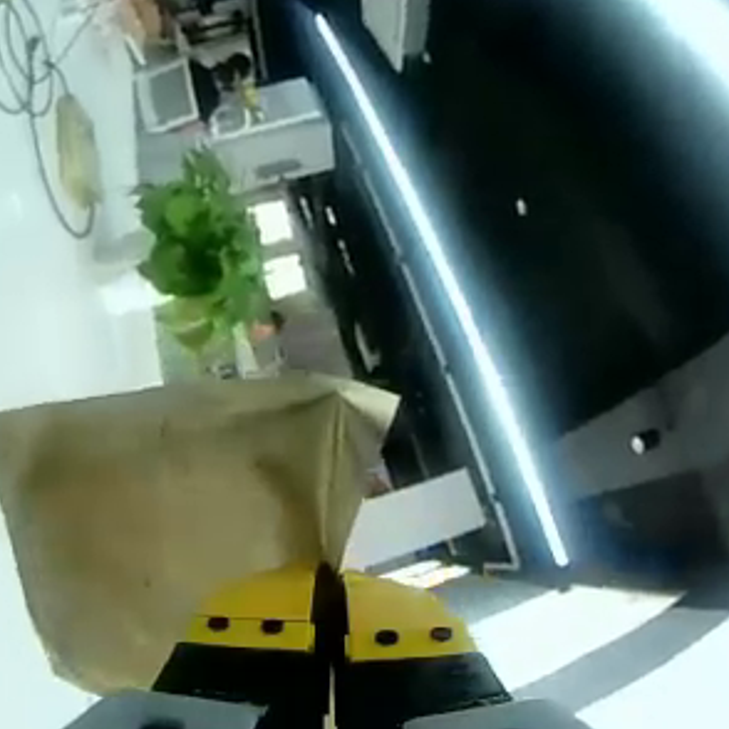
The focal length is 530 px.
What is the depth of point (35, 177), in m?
0.66
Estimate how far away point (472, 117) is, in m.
3.37
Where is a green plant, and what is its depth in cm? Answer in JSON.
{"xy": [207, 264], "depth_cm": 82.6}
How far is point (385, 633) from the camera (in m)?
0.08
